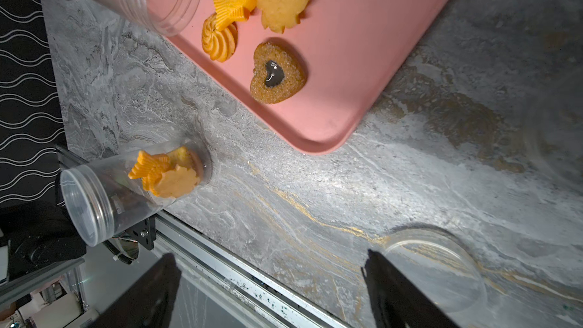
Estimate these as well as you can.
1. To protect a centred gripper from the jar seen at column 117, row 190, on which side should a bumper pad go, right or left?
left
2. Hooking the jar seen at column 117, row 190 and towing it leftward across the picture would take it which way, toward the centre or away from the centre?
away from the centre
